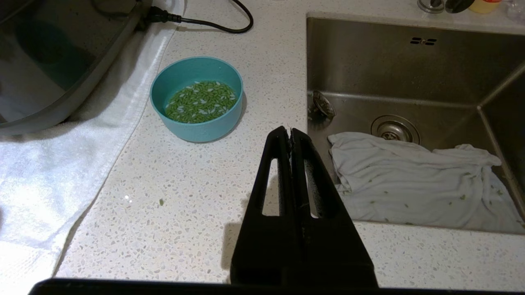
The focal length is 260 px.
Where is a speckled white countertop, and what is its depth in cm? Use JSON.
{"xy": [197, 192], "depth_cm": 31.7}
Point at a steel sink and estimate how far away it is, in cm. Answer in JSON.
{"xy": [410, 69], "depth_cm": 57.8}
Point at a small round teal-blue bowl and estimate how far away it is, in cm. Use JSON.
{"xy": [197, 98], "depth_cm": 36.3}
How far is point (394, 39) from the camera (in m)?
0.521
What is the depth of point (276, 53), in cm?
43.3
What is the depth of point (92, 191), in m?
0.309
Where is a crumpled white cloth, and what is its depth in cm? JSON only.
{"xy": [418, 180], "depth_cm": 55.7}
